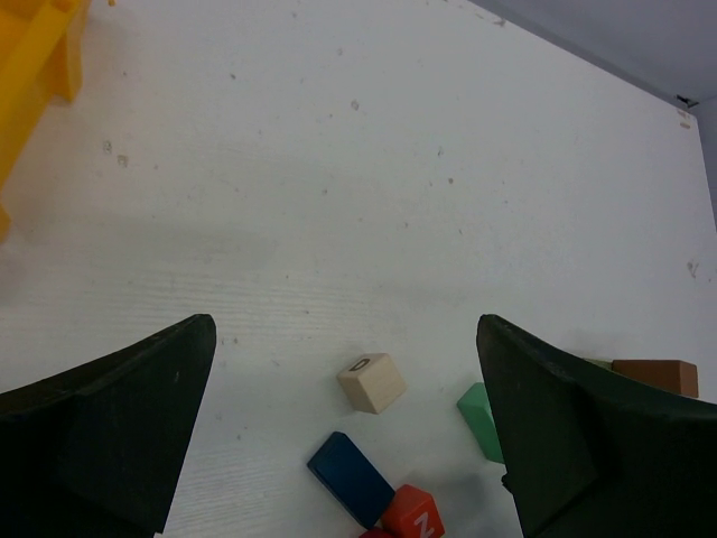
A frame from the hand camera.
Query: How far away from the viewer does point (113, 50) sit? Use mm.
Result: 269 millimetres.
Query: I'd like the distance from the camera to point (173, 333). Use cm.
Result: 11.8 centimetres.
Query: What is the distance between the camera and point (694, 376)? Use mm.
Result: 380 millimetres.
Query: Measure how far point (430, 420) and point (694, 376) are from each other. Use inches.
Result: 9.5 inches.
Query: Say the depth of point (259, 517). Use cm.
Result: 26.6 centimetres.
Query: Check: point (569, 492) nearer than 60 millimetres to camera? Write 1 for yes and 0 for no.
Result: 0
